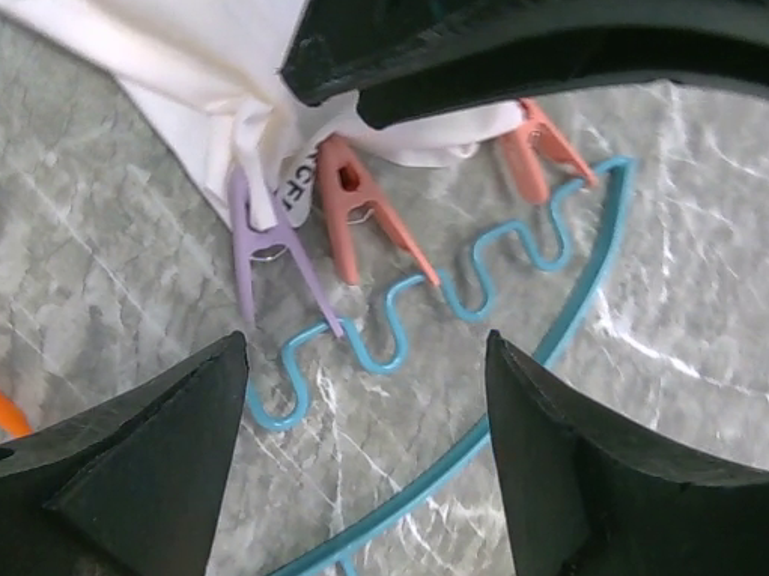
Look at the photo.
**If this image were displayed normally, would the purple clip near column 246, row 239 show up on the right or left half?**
left

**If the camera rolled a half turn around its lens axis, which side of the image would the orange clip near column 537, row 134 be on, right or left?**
left

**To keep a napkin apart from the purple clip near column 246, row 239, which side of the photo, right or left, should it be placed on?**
right

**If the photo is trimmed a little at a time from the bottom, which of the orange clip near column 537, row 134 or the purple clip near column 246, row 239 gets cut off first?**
the purple clip

